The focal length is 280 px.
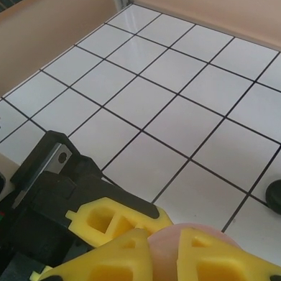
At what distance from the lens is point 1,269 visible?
0.123 m

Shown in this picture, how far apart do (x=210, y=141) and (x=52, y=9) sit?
488mm

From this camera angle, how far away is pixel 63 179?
132 mm

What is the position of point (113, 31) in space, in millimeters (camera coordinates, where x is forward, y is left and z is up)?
(679, 62, 260)

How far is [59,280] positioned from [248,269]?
4.3cm

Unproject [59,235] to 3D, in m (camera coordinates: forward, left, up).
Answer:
(0.148, 0.042, -0.049)

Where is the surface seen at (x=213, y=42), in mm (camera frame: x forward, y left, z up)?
(587, -154, 205)

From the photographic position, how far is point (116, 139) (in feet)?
1.580

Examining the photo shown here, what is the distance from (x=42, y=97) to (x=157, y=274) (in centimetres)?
54.8

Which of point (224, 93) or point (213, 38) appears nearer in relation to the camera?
point (224, 93)

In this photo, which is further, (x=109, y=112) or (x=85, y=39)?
(x=85, y=39)

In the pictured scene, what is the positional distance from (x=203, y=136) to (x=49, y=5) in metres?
0.475

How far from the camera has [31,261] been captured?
0.116 meters

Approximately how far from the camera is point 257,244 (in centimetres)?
34.0

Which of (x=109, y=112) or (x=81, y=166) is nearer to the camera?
(x=81, y=166)

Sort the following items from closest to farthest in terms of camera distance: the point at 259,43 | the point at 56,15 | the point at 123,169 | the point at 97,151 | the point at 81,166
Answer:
the point at 81,166 → the point at 123,169 → the point at 97,151 → the point at 259,43 → the point at 56,15

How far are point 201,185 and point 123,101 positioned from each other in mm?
224

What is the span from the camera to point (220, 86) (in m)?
0.509

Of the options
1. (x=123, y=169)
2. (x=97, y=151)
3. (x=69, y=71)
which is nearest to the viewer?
(x=123, y=169)

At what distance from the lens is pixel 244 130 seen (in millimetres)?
443

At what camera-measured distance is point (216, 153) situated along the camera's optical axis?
0.428 meters

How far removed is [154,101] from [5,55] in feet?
1.172

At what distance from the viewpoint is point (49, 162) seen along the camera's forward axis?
14.5 cm
